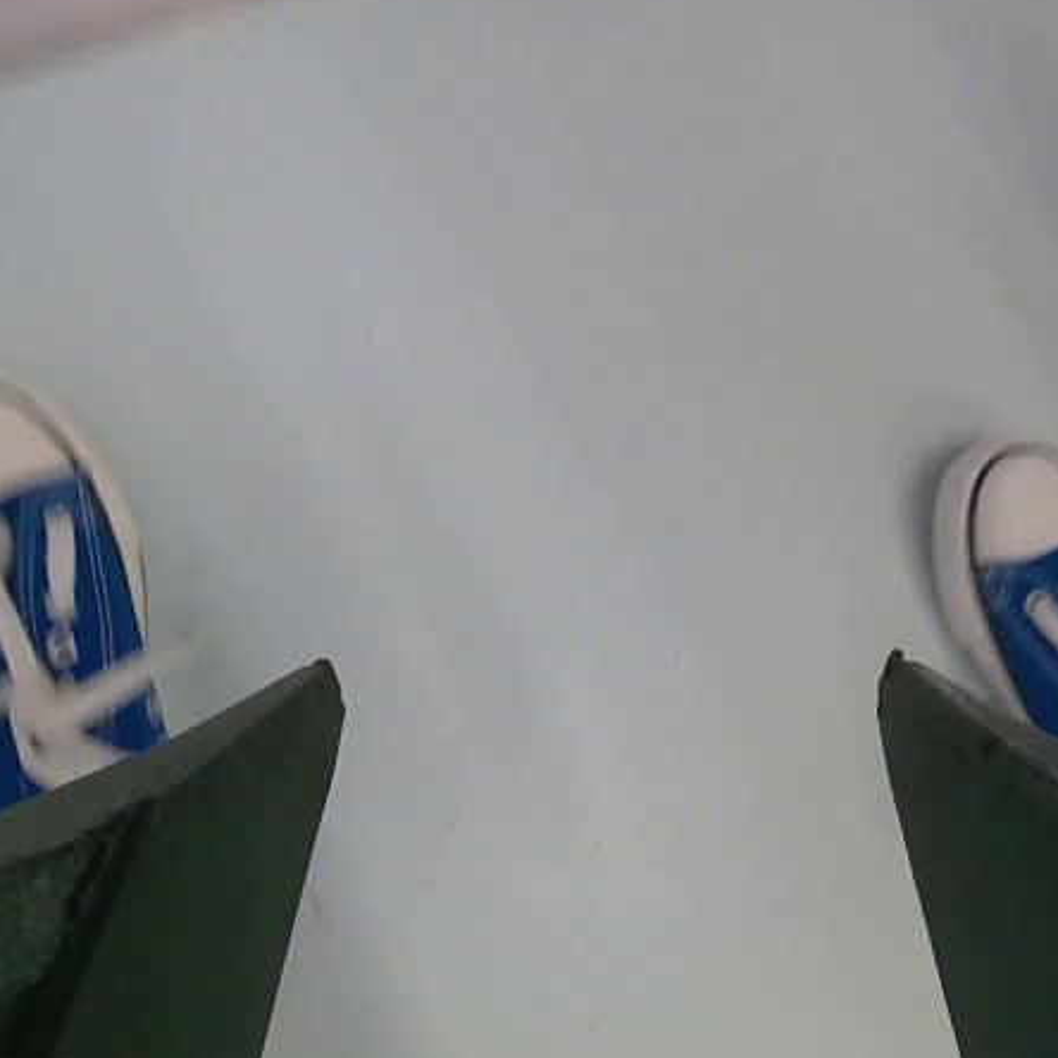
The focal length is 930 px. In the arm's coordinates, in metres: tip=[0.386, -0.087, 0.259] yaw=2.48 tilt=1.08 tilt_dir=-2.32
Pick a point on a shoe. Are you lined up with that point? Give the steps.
Shoe: pixel (5, 556)
Where the gripper would land if it went straight down: (522, 718)
Error right in the picture ≈ -0.190 m
Error up in the picture ≈ 0.057 m
Picture right, in the arm's axes = (cos(yaw), sin(yaw)) = (cos(2.48), sin(2.48)) = (-0.789, 0.614)
Picture up, in the arm's axes = (-sin(yaw), cos(yaw)) = (-0.614, -0.789)
Move = error right * picture right + error up * picture up = -0.190 * (-0.789, 0.614) + 0.057 * (-0.614, -0.789) = (0.115, -0.162) m
Goal = tip + move = (0.386, -0.087) + (0.115, -0.162) = (0.501, -0.249) m
Length of the move = sqrt(0.115^2 + (-0.162)^2) = 0.199 m
Lined up (within 0.02 m)? 0.199 >= 0.02, so no
